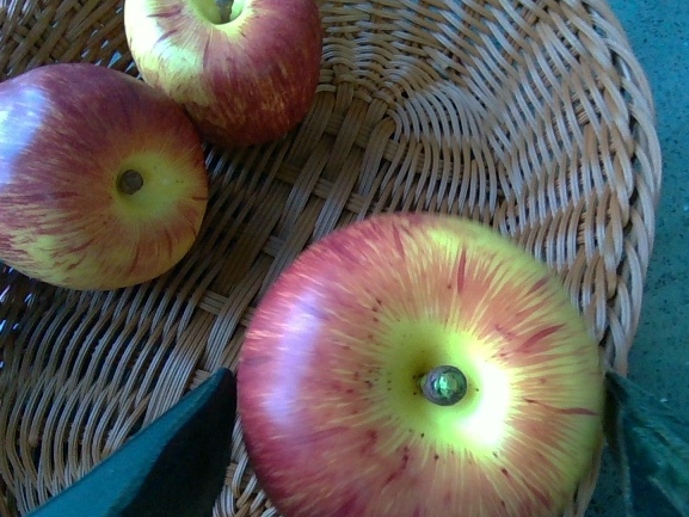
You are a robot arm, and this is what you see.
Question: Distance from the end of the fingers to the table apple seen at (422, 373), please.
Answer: 2.2 cm

